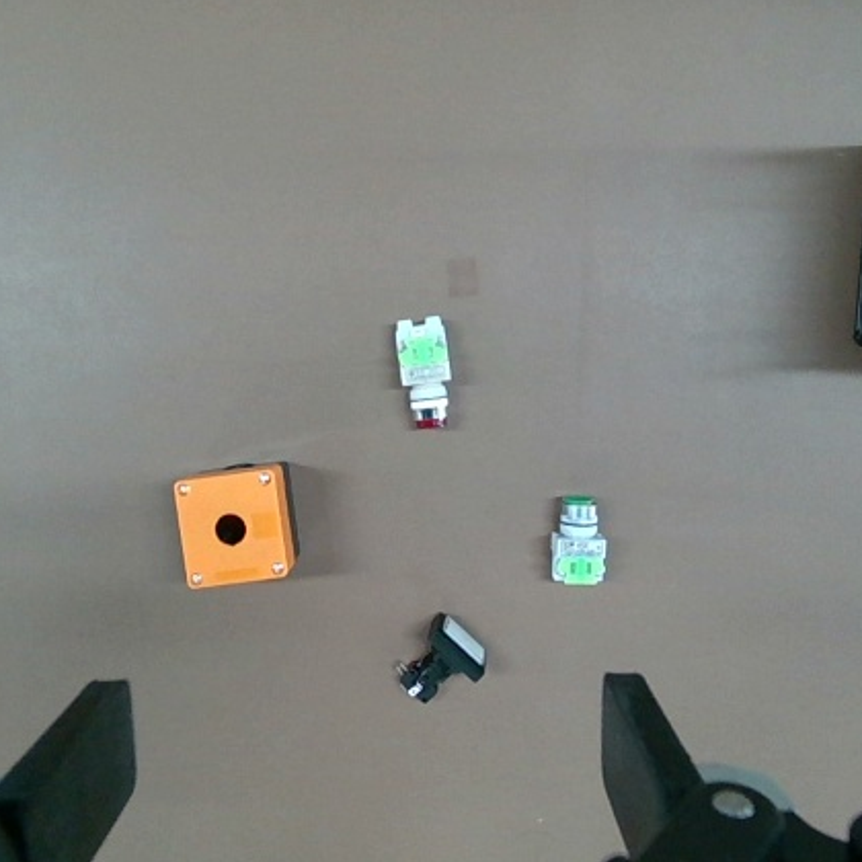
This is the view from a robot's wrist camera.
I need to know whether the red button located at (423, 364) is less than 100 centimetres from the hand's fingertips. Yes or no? Yes
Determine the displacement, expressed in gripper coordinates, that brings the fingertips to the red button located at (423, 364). Right by 1.0 centimetres, up by 4.7 centimetres and forward by 43.6 centimetres
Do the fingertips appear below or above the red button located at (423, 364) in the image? Below
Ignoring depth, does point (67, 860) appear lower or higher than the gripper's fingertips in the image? Lower
